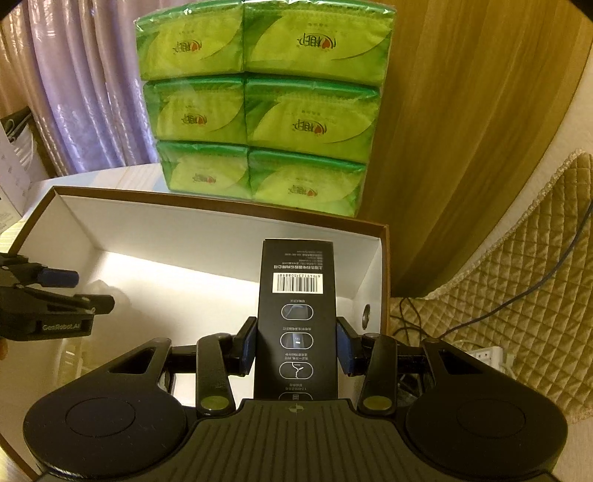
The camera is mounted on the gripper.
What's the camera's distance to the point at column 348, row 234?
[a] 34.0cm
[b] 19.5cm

[b] 19.5cm

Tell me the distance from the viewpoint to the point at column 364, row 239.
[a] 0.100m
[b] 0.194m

[b] 0.194m

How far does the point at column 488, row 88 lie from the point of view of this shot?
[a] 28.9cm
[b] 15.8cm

[a] 28.9cm

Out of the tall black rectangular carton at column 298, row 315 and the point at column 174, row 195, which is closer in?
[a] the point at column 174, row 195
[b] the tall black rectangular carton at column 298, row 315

[b] the tall black rectangular carton at column 298, row 315

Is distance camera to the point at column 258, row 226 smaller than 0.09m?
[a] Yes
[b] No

[b] No

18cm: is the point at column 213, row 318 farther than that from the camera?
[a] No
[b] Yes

[b] Yes

